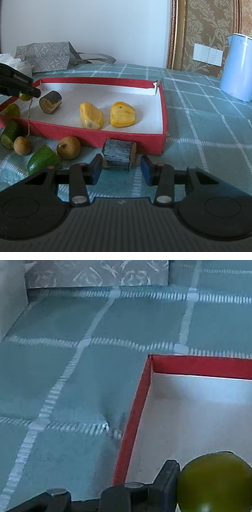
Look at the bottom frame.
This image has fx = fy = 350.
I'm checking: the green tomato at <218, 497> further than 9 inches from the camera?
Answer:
No.
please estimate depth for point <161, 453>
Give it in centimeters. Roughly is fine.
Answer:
21 centimeters from the camera.
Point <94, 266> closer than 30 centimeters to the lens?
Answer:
No.
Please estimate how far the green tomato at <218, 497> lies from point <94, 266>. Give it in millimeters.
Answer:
Best guess: 329 millimeters.
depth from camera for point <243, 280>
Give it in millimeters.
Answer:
The camera is 415 millimeters from point <243, 280>.
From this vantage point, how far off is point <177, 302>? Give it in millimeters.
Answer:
I'd say 367 millimeters.
